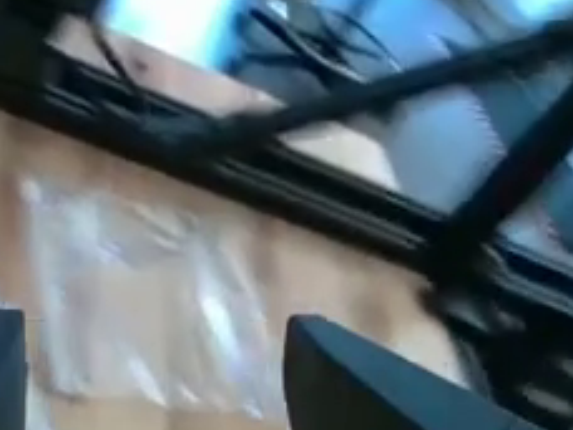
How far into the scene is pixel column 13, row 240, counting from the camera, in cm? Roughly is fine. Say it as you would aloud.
Forty-five centimetres.

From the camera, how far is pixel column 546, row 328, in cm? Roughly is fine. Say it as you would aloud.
Seventy-two centimetres.

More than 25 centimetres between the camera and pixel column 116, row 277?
Yes.

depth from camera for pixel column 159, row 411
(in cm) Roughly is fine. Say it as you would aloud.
Forty-three centimetres.

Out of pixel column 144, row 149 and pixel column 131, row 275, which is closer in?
Pixel column 131, row 275.

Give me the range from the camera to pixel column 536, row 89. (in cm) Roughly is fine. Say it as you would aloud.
Sixty centimetres.

